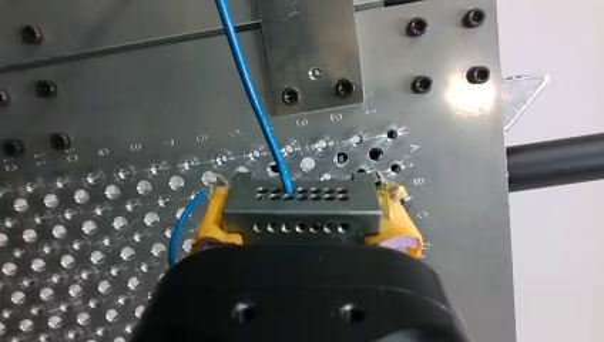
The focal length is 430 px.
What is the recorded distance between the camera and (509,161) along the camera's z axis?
0.911ft

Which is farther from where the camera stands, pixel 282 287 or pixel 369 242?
pixel 369 242

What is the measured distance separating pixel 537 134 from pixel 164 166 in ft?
0.784

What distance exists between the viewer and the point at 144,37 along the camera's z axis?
0.797 ft

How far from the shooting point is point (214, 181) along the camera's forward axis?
256 millimetres

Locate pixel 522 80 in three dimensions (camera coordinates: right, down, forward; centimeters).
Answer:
(13.0, -5.6, 25.2)

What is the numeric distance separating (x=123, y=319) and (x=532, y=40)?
31.5 centimetres

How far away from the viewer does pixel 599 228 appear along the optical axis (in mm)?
285

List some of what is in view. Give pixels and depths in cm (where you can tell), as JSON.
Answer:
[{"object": "grey connector", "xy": [299, 210], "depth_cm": 11.8}, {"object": "blue cable", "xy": [250, 86]}]

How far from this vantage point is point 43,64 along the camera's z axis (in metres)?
0.248

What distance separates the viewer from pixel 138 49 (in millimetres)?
244

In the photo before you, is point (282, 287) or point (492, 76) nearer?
point (282, 287)

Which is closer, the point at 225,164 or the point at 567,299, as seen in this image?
the point at 225,164

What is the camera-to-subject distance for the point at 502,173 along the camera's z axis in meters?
0.248

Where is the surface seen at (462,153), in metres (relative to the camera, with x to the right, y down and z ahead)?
(0.093, -0.013, 0.247)

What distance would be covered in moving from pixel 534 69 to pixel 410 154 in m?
0.102

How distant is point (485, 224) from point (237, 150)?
154 millimetres

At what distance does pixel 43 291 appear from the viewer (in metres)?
0.280
